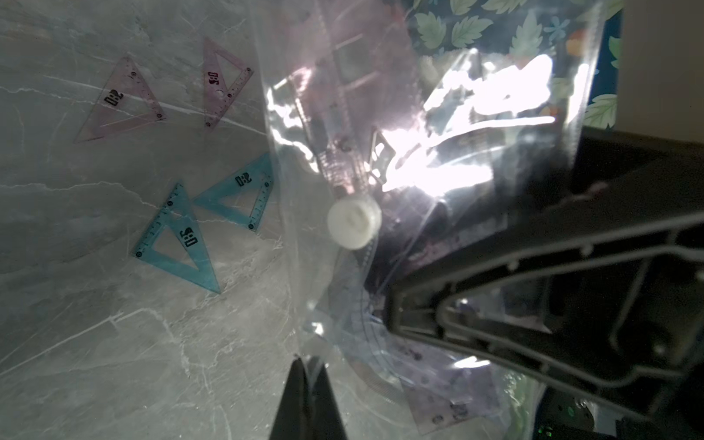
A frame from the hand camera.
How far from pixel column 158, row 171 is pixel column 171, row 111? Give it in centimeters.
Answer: 6.6 cm.
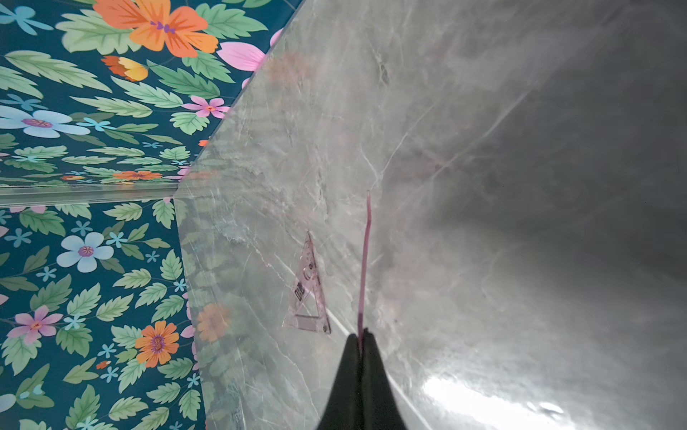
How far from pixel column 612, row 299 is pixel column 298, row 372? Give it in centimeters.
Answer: 25.0 cm.
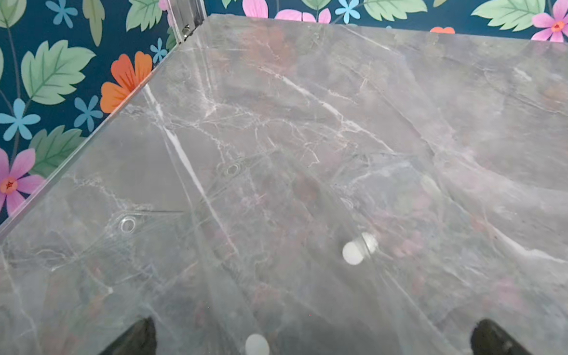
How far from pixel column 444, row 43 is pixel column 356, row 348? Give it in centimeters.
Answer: 33.2 cm.
